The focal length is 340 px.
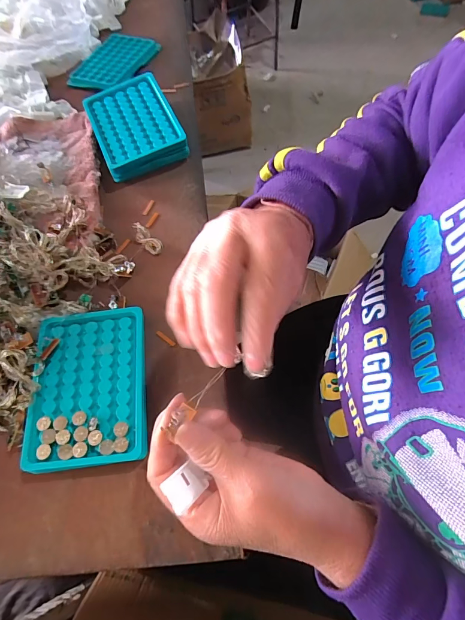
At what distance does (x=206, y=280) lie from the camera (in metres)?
0.17

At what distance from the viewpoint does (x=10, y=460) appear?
269 millimetres

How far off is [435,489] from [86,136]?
1.644 feet

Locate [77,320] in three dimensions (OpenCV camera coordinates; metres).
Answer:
(-0.146, 0.011, 0.306)

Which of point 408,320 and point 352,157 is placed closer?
point 408,320

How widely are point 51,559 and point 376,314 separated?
0.30m

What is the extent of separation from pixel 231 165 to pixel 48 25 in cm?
101.2

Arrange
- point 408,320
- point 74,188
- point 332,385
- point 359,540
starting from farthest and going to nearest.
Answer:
1. point 74,188
2. point 332,385
3. point 408,320
4. point 359,540

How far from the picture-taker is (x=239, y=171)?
1490 mm

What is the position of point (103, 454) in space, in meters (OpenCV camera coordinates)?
(-0.100, 0.112, 0.249)

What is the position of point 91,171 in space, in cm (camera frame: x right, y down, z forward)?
(-17.1, -16.3, 40.6)

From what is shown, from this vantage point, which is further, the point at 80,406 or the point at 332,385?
the point at 332,385

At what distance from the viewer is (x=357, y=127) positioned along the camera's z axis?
31.3 centimetres

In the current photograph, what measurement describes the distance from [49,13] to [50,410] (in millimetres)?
586

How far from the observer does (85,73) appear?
0.51m

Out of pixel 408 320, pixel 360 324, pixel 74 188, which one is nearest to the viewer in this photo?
pixel 408 320

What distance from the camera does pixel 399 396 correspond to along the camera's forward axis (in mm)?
221

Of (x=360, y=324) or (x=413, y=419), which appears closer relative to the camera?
(x=413, y=419)

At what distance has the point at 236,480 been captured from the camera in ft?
0.60

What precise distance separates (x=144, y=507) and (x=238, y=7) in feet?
7.08

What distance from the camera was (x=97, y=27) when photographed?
56.4cm

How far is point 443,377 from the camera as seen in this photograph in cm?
19.3

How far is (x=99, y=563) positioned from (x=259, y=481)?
0.15 meters
